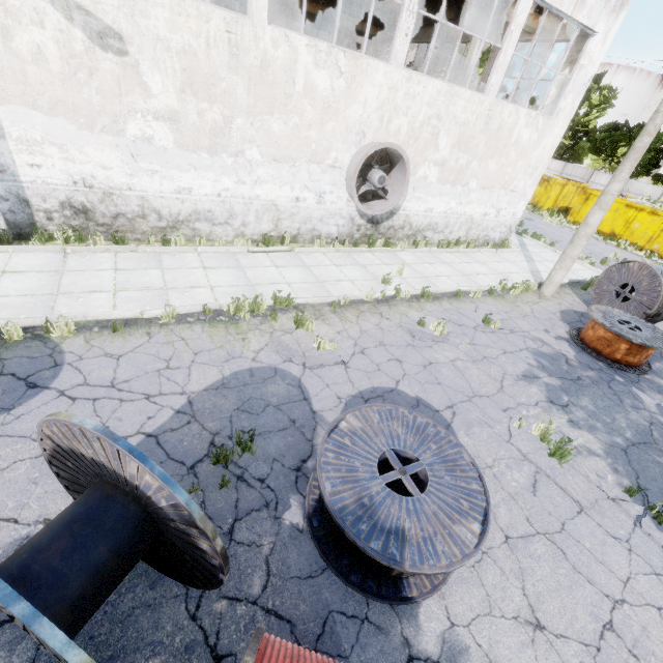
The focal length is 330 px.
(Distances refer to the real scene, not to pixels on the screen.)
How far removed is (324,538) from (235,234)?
8.97 meters

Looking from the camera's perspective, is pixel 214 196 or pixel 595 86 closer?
pixel 214 196

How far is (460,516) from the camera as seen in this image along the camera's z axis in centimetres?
364

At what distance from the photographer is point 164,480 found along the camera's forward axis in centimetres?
228

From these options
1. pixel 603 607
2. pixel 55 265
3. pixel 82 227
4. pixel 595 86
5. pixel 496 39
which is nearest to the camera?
pixel 603 607

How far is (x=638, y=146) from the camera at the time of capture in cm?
948

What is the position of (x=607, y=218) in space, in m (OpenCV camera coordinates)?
(20.16, -8.28, 24.20)

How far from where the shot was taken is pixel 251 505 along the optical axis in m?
4.16

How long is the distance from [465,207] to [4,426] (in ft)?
50.2

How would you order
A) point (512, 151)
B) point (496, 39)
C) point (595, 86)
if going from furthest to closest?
point (595, 86) → point (496, 39) → point (512, 151)

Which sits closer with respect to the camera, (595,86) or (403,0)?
(403,0)

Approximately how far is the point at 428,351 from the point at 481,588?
4.62 m

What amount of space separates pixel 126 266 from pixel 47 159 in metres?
2.79

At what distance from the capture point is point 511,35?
1052 centimetres

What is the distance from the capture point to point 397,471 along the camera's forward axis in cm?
397

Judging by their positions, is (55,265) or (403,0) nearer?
(55,265)

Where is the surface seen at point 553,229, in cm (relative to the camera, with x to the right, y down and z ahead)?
(1542, -708, 2300)

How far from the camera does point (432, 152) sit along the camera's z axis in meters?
11.8

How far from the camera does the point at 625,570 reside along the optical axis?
4.43 m

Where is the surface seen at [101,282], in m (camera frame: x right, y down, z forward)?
(-5.14, -1.10, 7.39)

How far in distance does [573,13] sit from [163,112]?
44.3 feet

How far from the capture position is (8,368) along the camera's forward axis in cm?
509

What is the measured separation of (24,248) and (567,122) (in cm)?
1910
